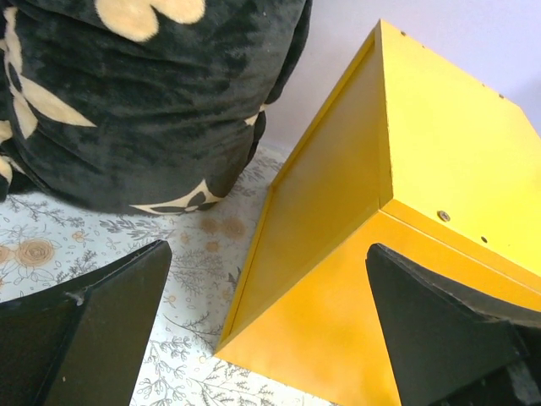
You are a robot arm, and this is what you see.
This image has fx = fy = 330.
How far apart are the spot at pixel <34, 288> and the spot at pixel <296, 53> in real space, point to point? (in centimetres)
Close to 45.8 cm.

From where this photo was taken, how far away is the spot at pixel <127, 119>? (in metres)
The spot at pixel <127, 119> sits about 0.354 m away.

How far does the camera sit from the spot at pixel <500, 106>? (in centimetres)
Depth: 41.3 cm.

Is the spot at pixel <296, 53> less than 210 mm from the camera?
nope

